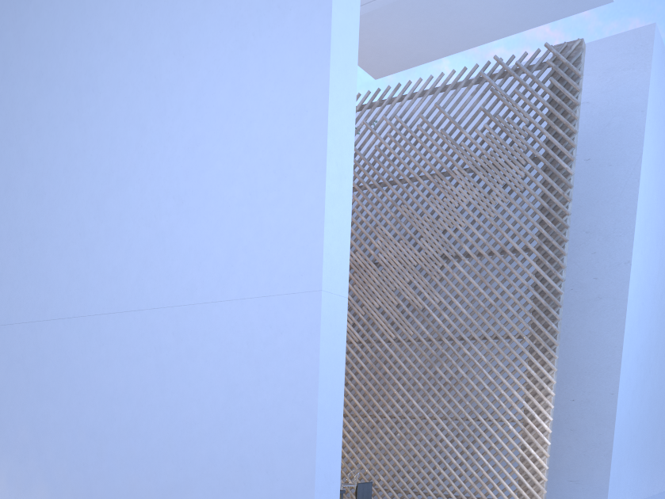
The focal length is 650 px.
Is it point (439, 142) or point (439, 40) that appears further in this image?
point (439, 142)

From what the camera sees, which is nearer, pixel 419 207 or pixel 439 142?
pixel 419 207

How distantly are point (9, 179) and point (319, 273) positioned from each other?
8.30 feet

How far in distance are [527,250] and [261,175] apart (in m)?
4.03

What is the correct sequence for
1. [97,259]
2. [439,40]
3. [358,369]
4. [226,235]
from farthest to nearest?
1. [358,369]
2. [439,40]
3. [97,259]
4. [226,235]

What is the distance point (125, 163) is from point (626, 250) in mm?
5120

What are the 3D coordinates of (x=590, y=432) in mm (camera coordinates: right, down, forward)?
(2682, 1791, 6646)

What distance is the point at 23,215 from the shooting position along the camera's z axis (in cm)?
428

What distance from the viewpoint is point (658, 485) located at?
859 cm

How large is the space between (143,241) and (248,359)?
958 millimetres

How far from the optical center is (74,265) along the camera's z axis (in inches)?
153

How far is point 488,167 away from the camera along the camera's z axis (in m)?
6.85

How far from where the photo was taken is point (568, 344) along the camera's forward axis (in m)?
7.04

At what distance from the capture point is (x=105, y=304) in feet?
12.1

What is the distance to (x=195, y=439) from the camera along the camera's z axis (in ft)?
10.2

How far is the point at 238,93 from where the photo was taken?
3.32 meters

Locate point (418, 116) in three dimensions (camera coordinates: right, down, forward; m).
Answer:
(0.84, -1.19, 7.40)

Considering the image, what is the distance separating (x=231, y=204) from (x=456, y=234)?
17.1ft

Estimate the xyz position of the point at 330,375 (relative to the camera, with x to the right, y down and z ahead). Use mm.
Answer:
(-8, 509, 2813)

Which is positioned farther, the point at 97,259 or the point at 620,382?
the point at 620,382

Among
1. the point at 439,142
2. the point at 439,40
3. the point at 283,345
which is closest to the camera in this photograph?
the point at 283,345

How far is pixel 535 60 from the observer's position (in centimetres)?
806

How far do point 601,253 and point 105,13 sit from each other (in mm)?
5088
